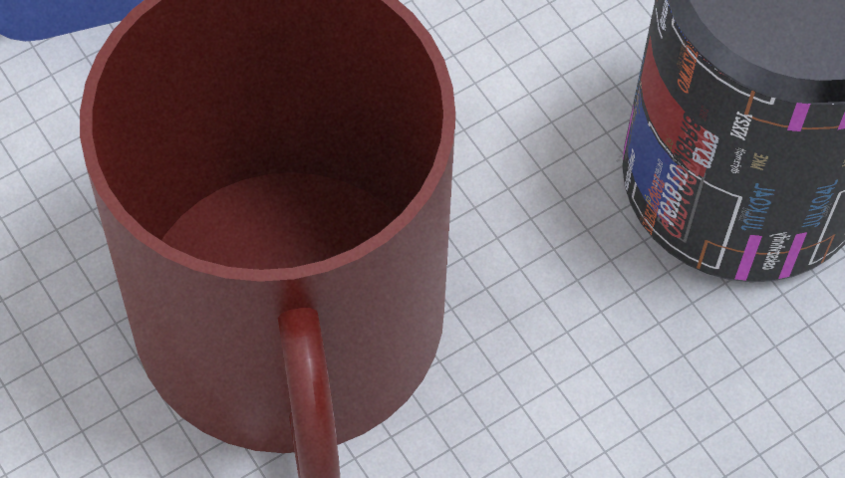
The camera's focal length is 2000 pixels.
What is the Euclidean distance between the mug @ (x=276, y=186) and the point at (x=374, y=203)? In cm, please. 3.0
How far is the mug @ (x=276, y=186) from where the picture was taken? In cm, please. 59.8
Quick one: depth of the point at (x=721, y=396)? In cm, please. 57.4
Is the point at (x=360, y=233) nearer than 30 cm to the camera or not? (Y/N) N
Find the real distance, not the image one, between the point at (x=360, y=233) and the point at (x=662, y=476). In cm, please. 11.3
